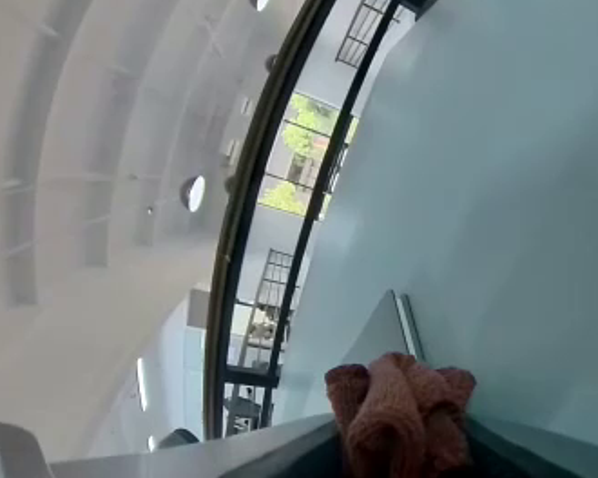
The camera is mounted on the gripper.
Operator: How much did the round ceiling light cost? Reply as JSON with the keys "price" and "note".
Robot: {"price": null, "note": "The photo can't show what the light cost."}
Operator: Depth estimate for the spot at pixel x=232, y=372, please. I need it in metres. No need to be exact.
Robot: 0.97m.
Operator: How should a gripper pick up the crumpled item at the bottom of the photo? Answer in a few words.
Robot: Pinch a raised fold and lift.
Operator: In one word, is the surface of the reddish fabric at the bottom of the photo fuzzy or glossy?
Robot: Fuzzy
